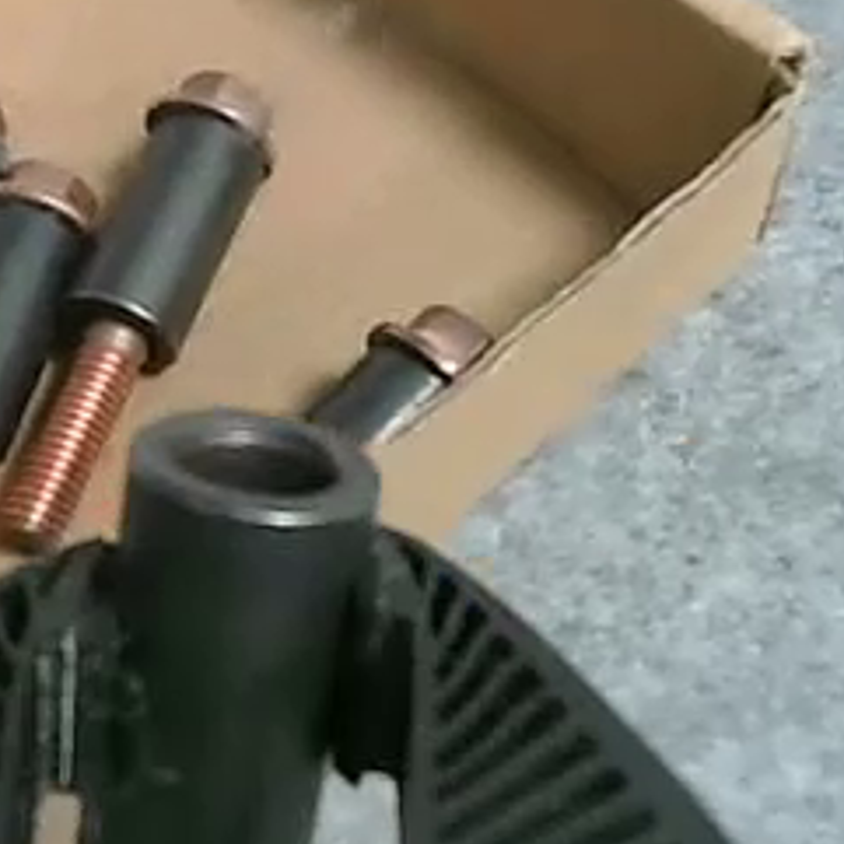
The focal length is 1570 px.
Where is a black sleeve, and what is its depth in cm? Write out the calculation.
Pixel: (211, 751)
Opposite edges: (78, 635), (342, 706)
Size in the image = sqrt((342 - 78)^2 + (706 - 635)^2) = 273 px
Real size: about 2.2 cm
Distance = focal length * real size / size in the image = 1570 * 2.2 / 273 = 12.7 cm
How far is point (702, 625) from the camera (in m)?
0.188
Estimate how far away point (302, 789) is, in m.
0.122
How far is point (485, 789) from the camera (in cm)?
9.6
